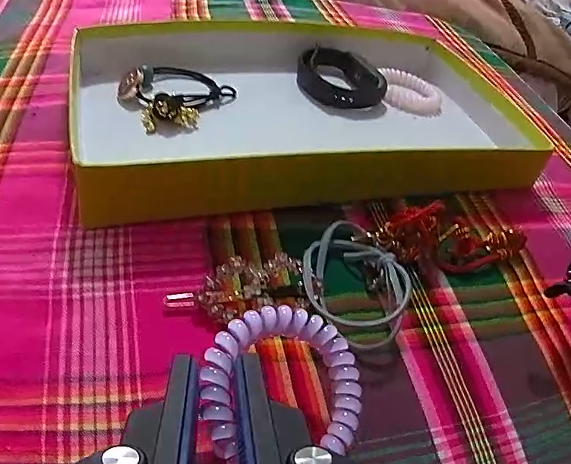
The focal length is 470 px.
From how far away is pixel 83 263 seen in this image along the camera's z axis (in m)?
0.17

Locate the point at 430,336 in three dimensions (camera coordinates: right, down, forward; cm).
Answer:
(6.1, 4.2, 18.5)

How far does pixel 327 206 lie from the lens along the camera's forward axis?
8.89 inches

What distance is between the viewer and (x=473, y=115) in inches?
12.94

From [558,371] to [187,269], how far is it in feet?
0.57

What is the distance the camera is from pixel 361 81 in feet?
1.01

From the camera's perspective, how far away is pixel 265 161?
0.19m

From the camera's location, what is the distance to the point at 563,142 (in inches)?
13.88

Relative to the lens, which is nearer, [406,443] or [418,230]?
[406,443]

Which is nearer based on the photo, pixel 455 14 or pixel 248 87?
pixel 248 87

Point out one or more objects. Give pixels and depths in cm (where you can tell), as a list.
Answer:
- crystal hair clip (247, 285): 17.2 cm
- pink bracelet (411, 92)
- yellow tray (301, 183): 20.6 cm
- lilac spiral hair tie (328, 353)
- black band (338, 77)
- red knotted cord (446, 235)

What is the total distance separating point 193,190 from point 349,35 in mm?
210

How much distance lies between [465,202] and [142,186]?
178 mm

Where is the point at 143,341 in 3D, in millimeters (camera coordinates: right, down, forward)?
(-50, 39, 157)

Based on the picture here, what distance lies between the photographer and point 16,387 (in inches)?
5.19

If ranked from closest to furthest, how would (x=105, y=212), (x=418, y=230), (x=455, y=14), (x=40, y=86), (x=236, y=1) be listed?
(x=105, y=212) → (x=418, y=230) → (x=40, y=86) → (x=236, y=1) → (x=455, y=14)

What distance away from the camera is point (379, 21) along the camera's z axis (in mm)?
449

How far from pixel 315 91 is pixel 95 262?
0.585 feet
